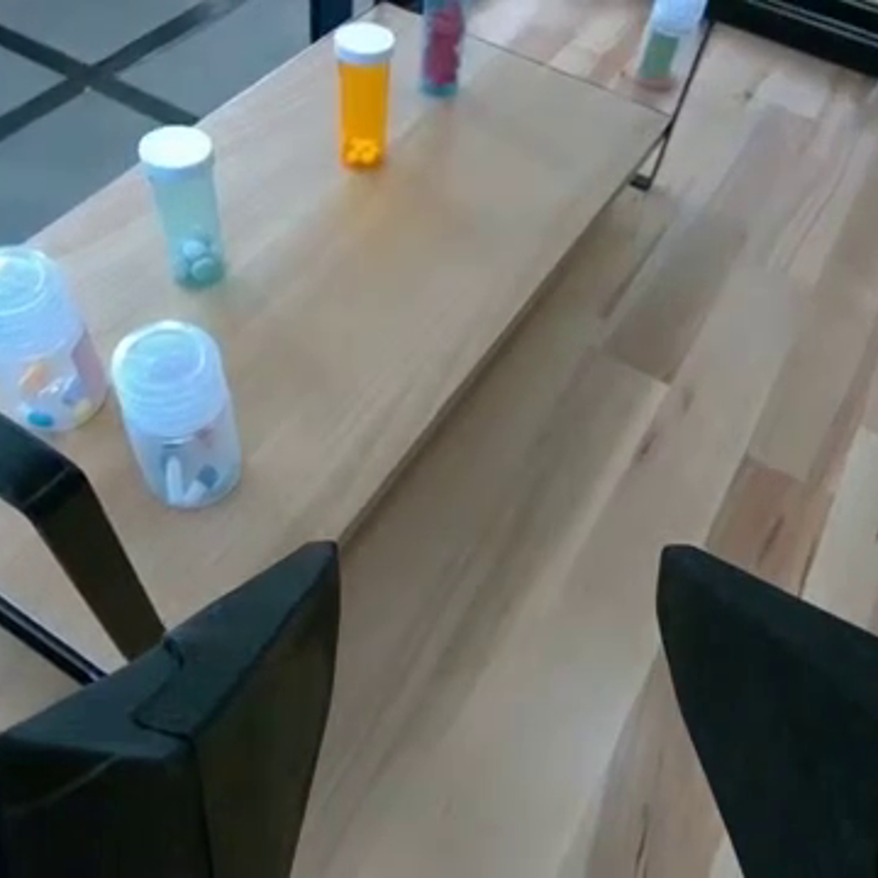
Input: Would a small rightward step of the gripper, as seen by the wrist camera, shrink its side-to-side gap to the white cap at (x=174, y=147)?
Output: no
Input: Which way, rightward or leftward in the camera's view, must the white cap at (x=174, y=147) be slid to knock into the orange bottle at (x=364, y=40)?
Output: rightward
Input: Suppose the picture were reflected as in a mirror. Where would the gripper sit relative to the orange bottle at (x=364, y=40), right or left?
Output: left
